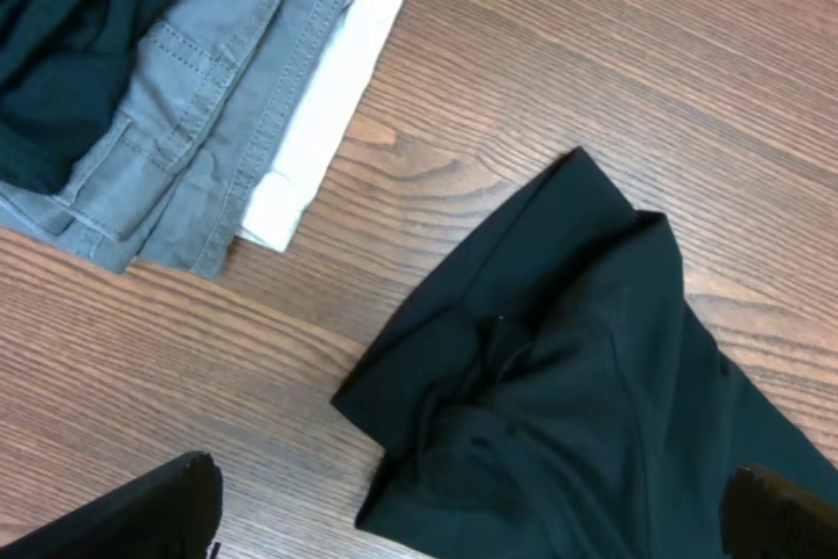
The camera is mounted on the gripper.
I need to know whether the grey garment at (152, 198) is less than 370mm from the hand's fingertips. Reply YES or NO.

YES

